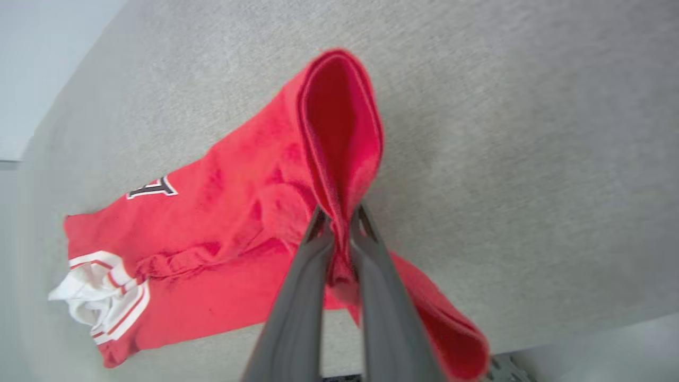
The estimated depth of the garment @ (x=211, y=211) from the camera is 213 mm.
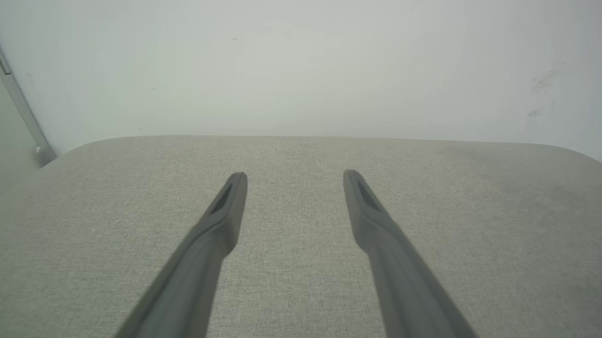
The estimated depth of the surface at (x=148, y=249) from the camera is 243 mm.
